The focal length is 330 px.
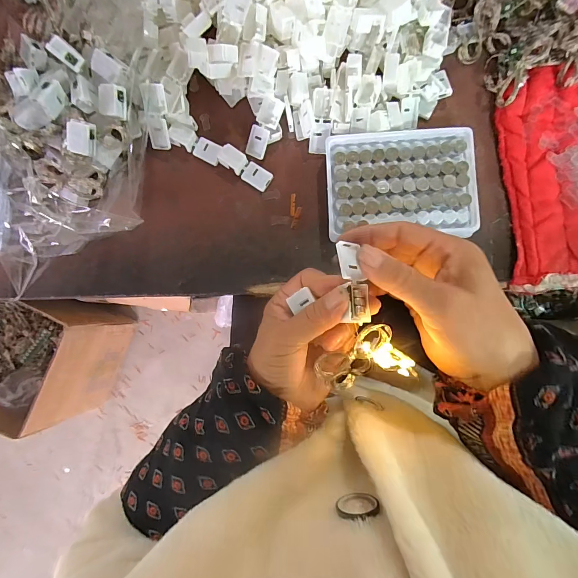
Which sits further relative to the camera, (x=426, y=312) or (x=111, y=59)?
(x=111, y=59)

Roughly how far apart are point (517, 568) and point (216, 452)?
18.2 centimetres

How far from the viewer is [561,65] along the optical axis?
308 mm

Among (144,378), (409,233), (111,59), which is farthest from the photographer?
(144,378)

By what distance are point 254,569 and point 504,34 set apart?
465 millimetres

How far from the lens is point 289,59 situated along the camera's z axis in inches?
11.65

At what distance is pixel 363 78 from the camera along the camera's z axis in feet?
1.005

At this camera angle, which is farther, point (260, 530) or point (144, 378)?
point (144, 378)

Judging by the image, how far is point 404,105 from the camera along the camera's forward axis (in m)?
0.308

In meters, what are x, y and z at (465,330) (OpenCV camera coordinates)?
(0.100, 0.023, 0.188)

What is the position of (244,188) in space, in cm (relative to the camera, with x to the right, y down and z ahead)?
(-4.4, -10.0, 32.8)

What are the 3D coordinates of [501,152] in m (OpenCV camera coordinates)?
(0.200, -0.129, 0.312)

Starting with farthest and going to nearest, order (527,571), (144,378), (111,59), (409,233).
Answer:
(144,378) > (111,59) > (409,233) > (527,571)

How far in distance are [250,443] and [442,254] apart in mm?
183

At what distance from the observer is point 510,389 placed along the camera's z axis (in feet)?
0.629

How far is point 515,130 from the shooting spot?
309 mm

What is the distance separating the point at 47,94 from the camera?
274mm

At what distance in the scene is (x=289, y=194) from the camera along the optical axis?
0.325 meters

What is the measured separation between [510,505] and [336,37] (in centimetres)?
36.8

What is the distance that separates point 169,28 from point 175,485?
15.59 inches

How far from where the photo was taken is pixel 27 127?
11.42 inches

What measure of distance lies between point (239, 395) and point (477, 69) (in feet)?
1.226

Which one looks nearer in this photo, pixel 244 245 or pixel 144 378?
pixel 244 245
